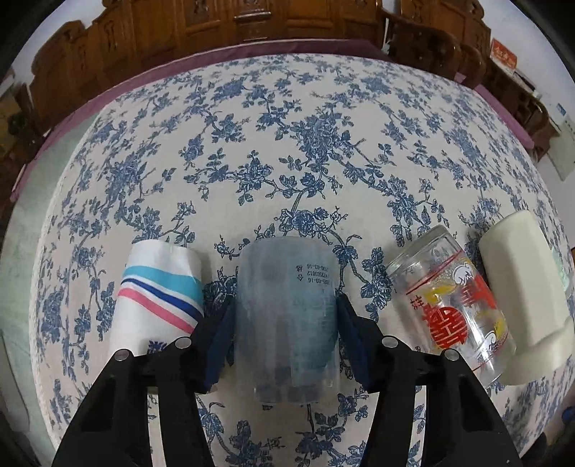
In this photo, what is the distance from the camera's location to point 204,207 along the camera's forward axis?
0.180m

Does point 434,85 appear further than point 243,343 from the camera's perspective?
Yes

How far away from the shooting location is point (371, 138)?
0.212 metres

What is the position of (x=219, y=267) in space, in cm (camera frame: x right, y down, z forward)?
(-5.1, 1.7, 15.9)

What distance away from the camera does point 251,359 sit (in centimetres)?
9.1

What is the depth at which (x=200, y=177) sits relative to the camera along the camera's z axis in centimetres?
19.2

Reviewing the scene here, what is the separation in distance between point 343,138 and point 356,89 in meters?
0.133

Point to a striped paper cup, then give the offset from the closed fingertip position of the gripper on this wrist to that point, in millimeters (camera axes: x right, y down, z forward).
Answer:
[158, 298], offset (-68, -6, -31)

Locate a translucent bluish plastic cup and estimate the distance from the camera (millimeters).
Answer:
(288,316), 96 millimeters

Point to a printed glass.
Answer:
(456,305)

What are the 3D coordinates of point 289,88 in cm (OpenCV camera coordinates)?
(0.3, -22.0, 25.6)

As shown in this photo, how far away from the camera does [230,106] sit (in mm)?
240

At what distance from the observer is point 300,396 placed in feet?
0.269

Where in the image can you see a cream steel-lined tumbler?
[525,298]

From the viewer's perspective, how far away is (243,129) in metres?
0.218

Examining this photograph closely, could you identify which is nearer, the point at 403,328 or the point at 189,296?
the point at 189,296

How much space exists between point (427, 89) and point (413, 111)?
5.70 inches

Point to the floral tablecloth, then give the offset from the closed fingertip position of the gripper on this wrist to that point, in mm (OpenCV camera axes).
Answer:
(288, 144), offset (1, -136, 76)

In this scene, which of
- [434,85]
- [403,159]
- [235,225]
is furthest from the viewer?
[434,85]

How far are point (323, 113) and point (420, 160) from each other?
4.95 inches

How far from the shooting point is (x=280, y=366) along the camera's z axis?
0.282 ft

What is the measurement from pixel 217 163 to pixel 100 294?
6.80 inches
